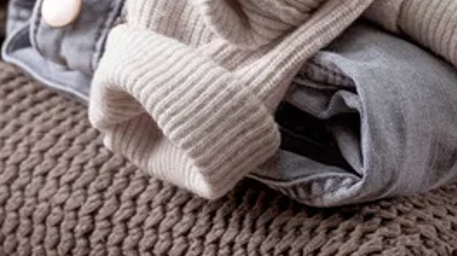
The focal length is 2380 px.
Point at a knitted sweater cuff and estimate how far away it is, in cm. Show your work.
Pixel: (179, 113)
Opposite edges: (101, 63), (258, 165)
Size in the image = sqrt((258 - 101)^2 + (165 - 63)^2) = 187 px
Physical size ≈ 9.0 cm
Depth = focal length * physical size / size in the image = 2380 * 9.0 / 187 = 114.5 cm
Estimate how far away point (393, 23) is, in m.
1.183
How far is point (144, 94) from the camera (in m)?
1.135
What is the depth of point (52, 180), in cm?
124.5
